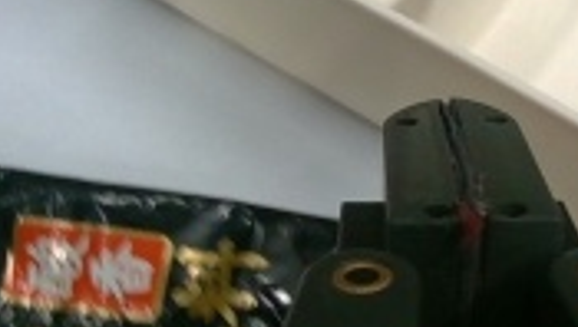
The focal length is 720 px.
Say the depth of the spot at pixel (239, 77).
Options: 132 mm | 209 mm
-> 209 mm
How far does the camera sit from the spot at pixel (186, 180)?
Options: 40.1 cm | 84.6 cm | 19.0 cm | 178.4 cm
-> 19.0 cm
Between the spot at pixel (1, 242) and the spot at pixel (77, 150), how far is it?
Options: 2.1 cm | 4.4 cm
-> 4.4 cm
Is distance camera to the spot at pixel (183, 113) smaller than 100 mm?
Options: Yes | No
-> No
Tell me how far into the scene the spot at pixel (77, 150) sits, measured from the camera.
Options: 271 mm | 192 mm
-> 192 mm
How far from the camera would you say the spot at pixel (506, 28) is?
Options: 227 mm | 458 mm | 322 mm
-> 227 mm
